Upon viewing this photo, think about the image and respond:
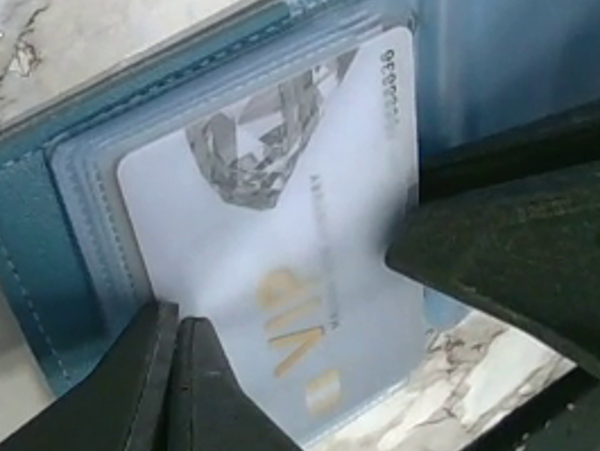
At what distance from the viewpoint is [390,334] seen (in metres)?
0.19

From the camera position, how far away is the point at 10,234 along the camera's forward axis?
0.13 meters

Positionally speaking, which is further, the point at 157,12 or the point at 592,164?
the point at 592,164

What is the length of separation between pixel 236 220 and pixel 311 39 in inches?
1.24

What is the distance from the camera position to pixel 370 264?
0.17 metres

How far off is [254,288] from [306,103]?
35mm

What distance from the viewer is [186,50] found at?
0.13 m

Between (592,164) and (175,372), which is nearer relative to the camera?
(175,372)

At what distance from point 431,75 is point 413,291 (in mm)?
45

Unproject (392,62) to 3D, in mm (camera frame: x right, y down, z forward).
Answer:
(15, -27, 149)

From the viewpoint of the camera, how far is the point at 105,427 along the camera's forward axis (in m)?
0.09

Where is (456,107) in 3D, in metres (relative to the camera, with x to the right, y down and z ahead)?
(0.029, -0.022, 0.170)

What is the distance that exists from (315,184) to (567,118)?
49 mm

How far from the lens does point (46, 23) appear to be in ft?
0.39

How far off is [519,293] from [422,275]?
0.057 ft

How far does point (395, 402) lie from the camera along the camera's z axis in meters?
0.24

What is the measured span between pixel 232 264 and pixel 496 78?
63 mm

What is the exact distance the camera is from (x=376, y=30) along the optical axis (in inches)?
5.74

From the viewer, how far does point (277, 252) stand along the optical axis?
0.510ft

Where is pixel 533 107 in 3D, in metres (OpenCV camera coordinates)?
(0.046, -0.024, 0.183)
